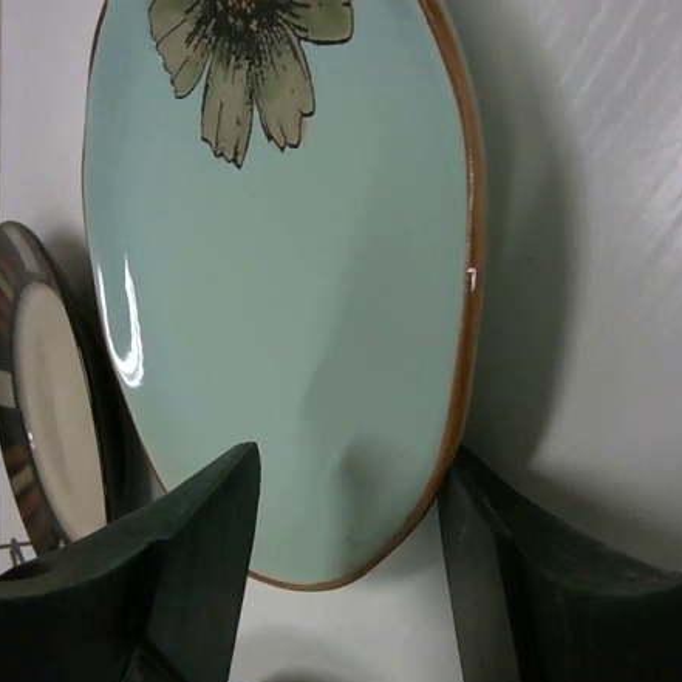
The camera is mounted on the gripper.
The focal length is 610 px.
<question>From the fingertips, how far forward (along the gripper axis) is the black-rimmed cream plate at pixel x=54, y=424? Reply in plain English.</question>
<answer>14.7cm forward.</answer>
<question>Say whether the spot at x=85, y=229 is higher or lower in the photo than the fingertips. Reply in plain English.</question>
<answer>In the photo, the spot at x=85, y=229 appears higher than the fingertips.</answer>
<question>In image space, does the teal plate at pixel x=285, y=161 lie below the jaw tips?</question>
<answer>No.</answer>
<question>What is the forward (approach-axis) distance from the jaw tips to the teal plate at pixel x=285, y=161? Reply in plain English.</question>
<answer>Estimated 6.4cm.</answer>
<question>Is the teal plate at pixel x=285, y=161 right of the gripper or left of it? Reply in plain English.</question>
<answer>I'd say left.</answer>
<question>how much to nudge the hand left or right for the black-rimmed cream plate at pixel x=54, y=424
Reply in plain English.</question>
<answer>Looks like 19.6cm left.</answer>
